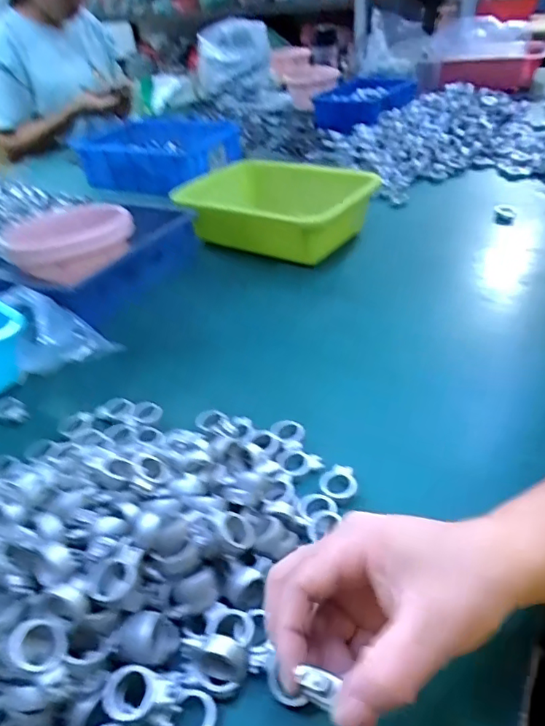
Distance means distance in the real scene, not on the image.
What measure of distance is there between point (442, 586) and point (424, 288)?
18.89 inches

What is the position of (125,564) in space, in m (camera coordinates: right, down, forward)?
(-0.084, 0.116, 0.298)

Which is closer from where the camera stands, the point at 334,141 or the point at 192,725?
the point at 192,725

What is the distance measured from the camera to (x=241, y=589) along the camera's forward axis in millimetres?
319

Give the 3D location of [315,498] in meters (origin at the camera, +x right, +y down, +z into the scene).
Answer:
(0.032, 0.099, 0.382)

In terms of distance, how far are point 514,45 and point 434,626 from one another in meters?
1.271

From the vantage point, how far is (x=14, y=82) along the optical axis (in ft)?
4.356

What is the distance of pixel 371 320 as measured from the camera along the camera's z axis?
62.0 centimetres

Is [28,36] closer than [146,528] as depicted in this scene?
No

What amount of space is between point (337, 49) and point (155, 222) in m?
1.118

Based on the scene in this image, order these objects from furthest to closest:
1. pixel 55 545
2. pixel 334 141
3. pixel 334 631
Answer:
pixel 334 141 > pixel 55 545 > pixel 334 631

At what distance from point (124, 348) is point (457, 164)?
64.2cm

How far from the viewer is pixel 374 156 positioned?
3.207 ft

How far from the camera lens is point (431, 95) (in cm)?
99.7

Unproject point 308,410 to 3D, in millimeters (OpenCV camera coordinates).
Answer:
(42, 55, 602)

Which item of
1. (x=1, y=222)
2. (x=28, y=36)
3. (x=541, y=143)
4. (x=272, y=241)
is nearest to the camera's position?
(x=272, y=241)

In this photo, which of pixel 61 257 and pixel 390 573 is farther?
pixel 61 257

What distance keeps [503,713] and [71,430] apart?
382 millimetres

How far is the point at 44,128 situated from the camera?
4.451 feet

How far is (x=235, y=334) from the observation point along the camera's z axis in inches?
25.38

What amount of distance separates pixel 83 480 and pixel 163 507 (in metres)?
0.069

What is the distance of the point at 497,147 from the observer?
89.3 centimetres

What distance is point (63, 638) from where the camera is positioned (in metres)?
0.272
